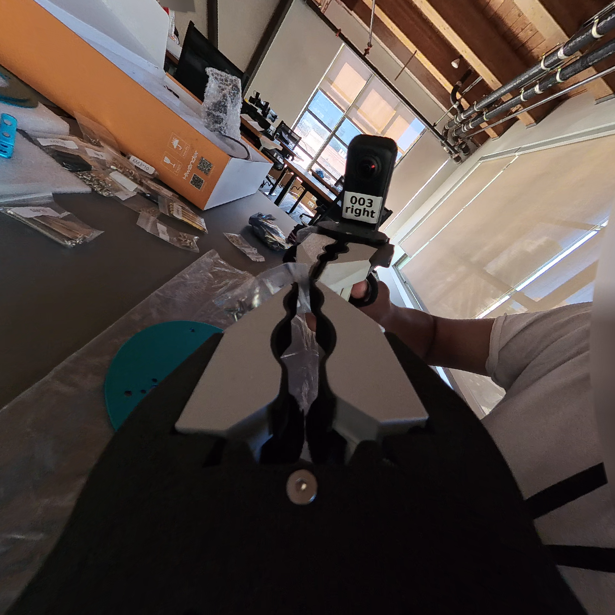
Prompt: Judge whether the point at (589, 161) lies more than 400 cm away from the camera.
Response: nope

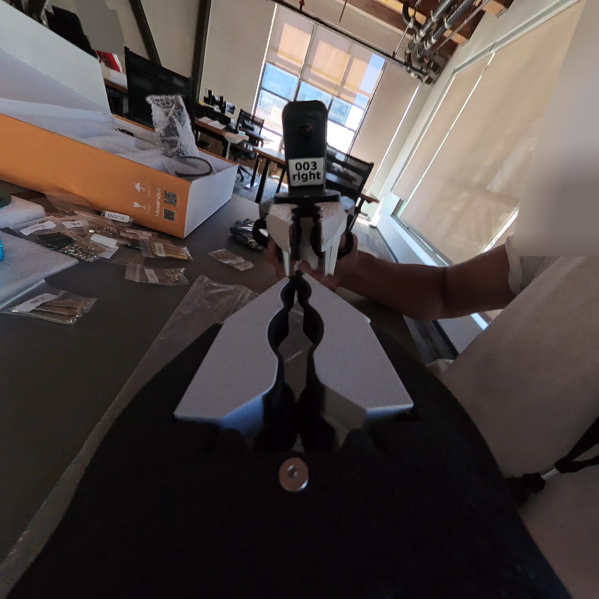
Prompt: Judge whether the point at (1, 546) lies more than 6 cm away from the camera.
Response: yep

